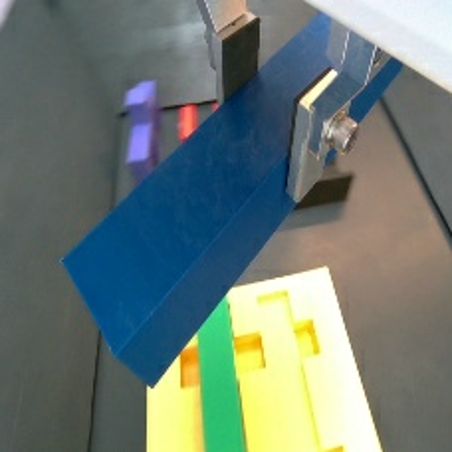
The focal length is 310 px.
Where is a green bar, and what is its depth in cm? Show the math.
Pixel: (223, 419)
Endpoints: (201, 382), (235, 379)
Size in the image = √((235 − 201)² + (382 − 379)²) = 34 px
Real size ≈ 3.4 cm
Depth = focal length × real size / size in the image = 310 × 3.4 / 34 = 31.0 cm
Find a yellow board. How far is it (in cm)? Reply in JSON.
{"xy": [302, 391], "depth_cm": 33.8}
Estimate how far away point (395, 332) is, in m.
0.42
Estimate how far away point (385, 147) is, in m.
0.58
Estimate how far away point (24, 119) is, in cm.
44.0
